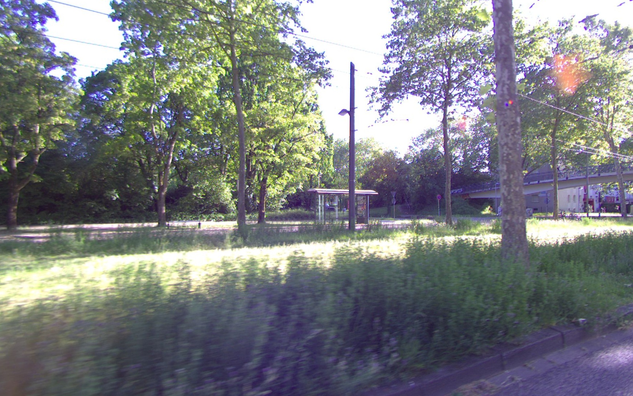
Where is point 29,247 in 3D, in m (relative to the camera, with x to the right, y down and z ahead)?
(-7.82, 1.30, 9.66)

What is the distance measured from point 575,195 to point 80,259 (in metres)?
87.8

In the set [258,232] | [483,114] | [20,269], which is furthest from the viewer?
[258,232]

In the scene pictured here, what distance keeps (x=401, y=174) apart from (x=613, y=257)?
41.3 meters

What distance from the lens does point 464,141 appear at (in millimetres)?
60901

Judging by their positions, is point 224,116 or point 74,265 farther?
point 224,116

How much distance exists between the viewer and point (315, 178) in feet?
137

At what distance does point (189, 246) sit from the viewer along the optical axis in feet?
35.7

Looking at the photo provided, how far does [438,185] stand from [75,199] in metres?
49.4

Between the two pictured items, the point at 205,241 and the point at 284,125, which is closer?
the point at 205,241

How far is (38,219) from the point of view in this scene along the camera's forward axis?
23923mm

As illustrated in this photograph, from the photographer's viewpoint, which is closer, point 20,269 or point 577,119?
point 20,269

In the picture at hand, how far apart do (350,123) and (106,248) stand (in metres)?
12.0

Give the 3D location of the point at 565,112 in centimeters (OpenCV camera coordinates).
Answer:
(2037, -669, 2938)

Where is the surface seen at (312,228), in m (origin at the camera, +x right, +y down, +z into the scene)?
(-0.16, 1.27, 15.35)

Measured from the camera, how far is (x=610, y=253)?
8.76 m

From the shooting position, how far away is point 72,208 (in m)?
25.7

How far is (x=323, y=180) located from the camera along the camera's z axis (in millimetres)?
41202

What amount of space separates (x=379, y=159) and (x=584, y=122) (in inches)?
1076

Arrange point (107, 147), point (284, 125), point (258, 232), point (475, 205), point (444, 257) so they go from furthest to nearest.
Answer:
1. point (475, 205)
2. point (284, 125)
3. point (107, 147)
4. point (258, 232)
5. point (444, 257)

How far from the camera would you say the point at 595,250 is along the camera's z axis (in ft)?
29.6

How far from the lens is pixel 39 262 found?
7.87m

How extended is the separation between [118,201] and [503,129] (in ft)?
92.8
